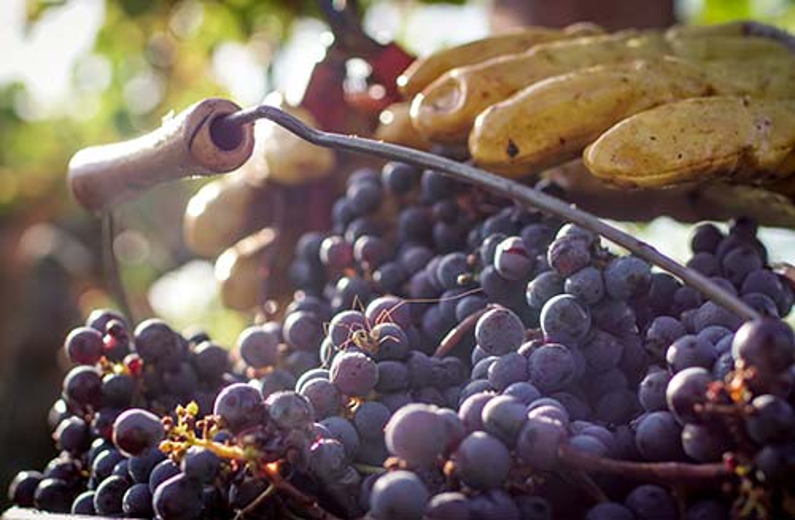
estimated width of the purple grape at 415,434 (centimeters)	1.5
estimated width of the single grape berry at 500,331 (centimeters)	1.4
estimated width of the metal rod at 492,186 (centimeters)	0.5
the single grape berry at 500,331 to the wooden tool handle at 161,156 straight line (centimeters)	12.7
